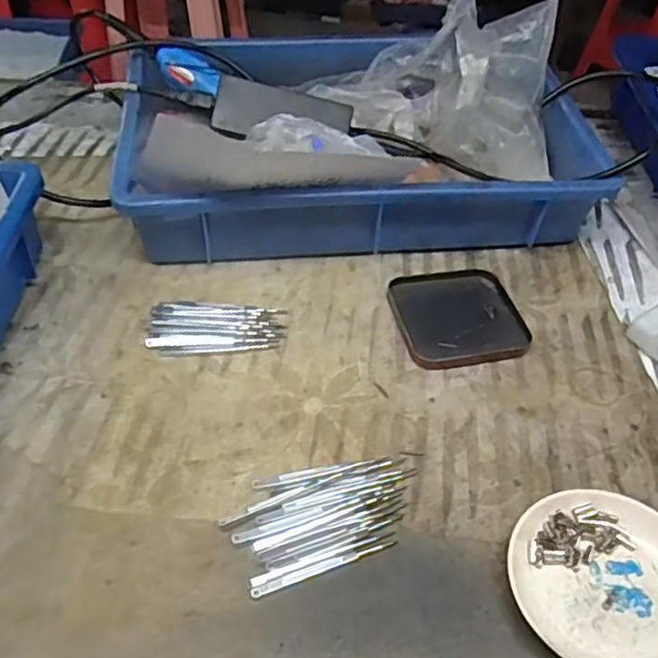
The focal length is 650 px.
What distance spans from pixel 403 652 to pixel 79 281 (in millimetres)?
395

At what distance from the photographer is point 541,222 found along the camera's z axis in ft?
1.915

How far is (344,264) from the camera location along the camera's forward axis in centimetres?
59.7

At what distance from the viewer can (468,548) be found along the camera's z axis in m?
0.401

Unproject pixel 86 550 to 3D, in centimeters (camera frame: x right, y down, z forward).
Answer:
(-14.9, 13.6, 39.3)

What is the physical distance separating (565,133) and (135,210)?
41.4 cm

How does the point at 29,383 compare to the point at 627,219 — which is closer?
the point at 29,383

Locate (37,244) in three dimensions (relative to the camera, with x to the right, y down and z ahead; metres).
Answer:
(-0.253, -0.073, 0.572)

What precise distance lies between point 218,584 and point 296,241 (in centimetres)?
30.1

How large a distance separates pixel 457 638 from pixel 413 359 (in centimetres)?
21.7

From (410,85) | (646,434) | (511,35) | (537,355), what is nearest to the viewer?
(646,434)

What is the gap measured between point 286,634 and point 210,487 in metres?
0.111

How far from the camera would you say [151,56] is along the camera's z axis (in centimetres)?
67.2

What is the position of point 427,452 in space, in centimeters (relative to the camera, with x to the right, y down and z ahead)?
(7.0, 8.8, 45.3)

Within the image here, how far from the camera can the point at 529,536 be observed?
1.303ft

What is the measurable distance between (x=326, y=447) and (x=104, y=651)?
18.6 cm

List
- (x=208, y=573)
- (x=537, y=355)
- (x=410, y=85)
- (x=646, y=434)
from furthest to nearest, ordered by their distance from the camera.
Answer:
(x=410, y=85) > (x=537, y=355) > (x=646, y=434) > (x=208, y=573)

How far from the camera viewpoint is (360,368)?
50.8 centimetres

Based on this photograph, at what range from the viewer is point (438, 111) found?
26.01 inches

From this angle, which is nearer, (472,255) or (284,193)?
(284,193)

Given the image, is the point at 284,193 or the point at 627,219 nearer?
the point at 284,193

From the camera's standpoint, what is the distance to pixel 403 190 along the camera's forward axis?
54.6cm

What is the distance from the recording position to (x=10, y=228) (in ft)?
1.616
